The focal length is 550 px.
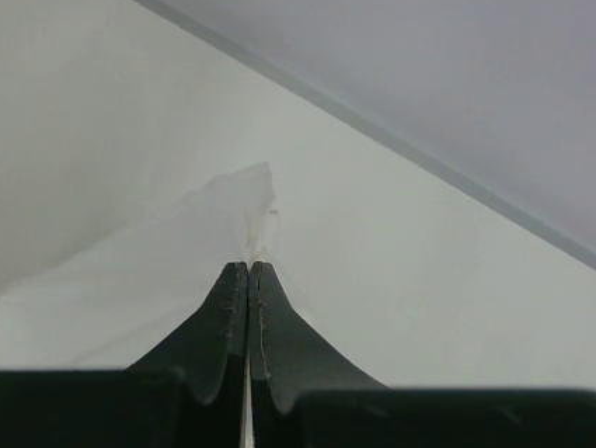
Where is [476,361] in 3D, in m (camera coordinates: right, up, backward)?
(0.182, -0.141, -0.587)

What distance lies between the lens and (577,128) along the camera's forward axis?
56.2 centimetres

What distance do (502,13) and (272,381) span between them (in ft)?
1.60

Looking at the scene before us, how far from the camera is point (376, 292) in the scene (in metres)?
0.57

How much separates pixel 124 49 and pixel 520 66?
38.7cm

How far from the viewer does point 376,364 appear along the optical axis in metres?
0.54

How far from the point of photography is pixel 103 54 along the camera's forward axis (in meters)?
0.54

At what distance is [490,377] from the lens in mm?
588

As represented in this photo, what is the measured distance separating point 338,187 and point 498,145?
0.18 metres

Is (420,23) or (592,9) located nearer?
(592,9)

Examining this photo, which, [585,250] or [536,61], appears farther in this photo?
[585,250]

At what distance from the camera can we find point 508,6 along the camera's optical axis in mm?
473

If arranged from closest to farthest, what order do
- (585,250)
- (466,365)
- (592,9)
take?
(592,9), (466,365), (585,250)

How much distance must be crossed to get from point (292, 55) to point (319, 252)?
0.720 feet

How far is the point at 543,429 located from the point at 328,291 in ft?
1.70

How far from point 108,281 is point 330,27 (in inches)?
12.93

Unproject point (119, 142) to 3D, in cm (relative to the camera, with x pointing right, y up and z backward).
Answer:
(-17.2, 7.8, -51.2)

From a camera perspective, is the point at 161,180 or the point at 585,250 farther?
the point at 585,250

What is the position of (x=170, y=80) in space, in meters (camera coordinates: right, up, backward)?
(-0.133, 0.149, -0.556)

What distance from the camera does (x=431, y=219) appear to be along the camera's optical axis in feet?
2.06

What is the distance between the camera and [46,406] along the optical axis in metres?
0.03

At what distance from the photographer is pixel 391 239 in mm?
598

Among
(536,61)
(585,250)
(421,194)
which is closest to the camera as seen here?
(536,61)
